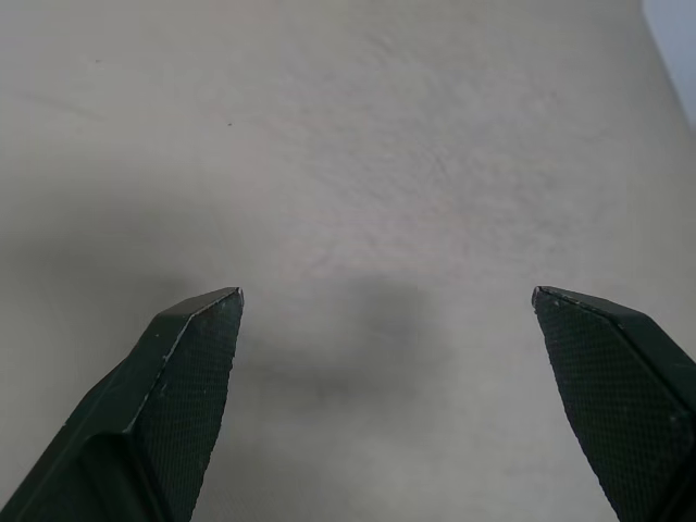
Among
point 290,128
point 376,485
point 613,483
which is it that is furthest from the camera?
point 290,128

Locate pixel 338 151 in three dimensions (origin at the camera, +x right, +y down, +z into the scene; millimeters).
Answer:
(-4, -48, 184)

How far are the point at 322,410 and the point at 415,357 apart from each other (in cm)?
3.9

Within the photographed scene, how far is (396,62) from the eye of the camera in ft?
0.741

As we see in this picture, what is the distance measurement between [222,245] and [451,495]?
0.357ft

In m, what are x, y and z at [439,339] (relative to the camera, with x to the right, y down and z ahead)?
(0.033, 0.028, 0.155)

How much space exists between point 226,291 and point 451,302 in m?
0.095

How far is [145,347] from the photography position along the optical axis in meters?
0.067

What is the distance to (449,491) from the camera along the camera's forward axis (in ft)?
0.431

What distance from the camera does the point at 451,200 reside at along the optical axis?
0.192 meters

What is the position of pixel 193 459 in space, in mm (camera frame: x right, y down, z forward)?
(-26, 33, 71)

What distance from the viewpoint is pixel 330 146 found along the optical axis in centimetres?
18.4

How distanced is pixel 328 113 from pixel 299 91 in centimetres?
1.7

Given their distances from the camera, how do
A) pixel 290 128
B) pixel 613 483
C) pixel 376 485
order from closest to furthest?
1. pixel 613 483
2. pixel 376 485
3. pixel 290 128

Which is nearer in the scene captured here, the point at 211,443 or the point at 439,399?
the point at 211,443

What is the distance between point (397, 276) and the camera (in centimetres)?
16.3

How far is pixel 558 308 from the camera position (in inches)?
3.60

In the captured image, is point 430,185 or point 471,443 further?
point 430,185

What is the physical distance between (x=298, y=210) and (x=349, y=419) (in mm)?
78

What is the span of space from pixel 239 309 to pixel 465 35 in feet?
0.770

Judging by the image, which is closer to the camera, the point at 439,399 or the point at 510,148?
the point at 439,399

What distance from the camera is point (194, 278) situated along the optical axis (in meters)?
0.136

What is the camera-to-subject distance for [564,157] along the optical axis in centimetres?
22.9
